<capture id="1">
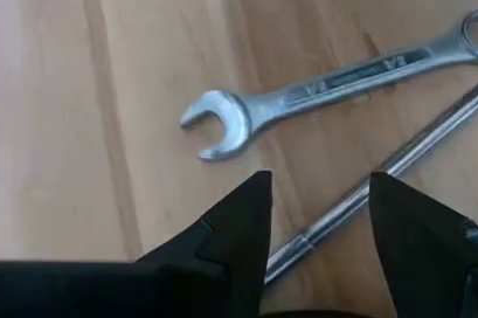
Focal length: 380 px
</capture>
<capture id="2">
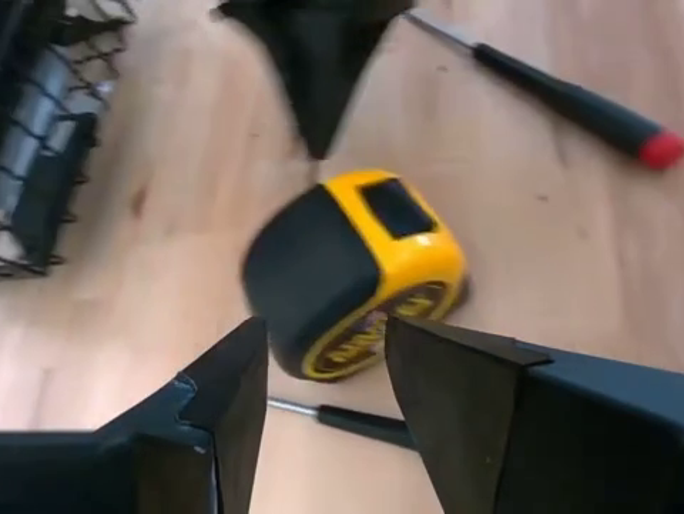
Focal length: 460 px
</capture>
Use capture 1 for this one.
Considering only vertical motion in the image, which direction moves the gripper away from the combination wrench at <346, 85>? Down.
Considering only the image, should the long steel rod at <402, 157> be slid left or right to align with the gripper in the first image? Left.
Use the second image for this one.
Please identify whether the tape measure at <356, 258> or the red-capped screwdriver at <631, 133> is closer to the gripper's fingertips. The tape measure.
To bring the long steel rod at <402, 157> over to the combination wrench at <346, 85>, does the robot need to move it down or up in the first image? Up.
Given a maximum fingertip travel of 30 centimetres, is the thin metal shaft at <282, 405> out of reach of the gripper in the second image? Nope.
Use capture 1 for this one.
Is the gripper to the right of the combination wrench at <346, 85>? Nope.
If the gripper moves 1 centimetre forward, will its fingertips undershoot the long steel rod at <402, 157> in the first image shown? Yep.
